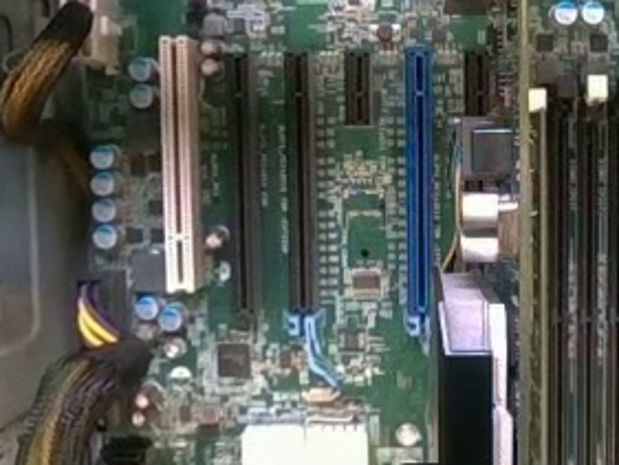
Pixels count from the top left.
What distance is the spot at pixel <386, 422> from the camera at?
310 mm

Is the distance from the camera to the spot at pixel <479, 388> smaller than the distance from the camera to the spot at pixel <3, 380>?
yep

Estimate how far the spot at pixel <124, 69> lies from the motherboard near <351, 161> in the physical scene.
84 mm

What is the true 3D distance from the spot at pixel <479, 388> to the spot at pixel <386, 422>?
174 mm

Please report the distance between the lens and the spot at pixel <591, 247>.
293 mm

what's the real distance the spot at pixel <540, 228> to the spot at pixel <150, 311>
137 mm

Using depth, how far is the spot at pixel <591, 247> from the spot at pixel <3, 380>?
192 mm

